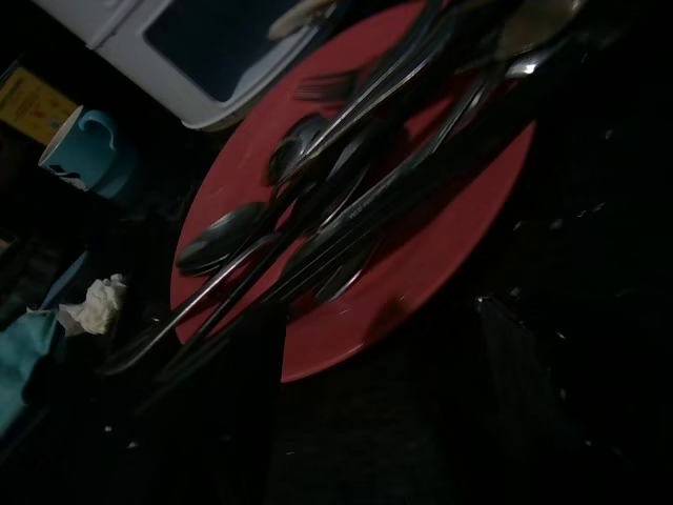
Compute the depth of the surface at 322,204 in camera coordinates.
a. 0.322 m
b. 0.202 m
b
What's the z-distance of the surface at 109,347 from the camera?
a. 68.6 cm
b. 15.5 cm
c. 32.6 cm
c
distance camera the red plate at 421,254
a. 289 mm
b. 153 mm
b
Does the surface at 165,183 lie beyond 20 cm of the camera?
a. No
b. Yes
b
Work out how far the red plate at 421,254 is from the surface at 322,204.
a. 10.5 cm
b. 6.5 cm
b
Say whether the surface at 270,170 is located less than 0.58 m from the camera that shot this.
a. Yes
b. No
a
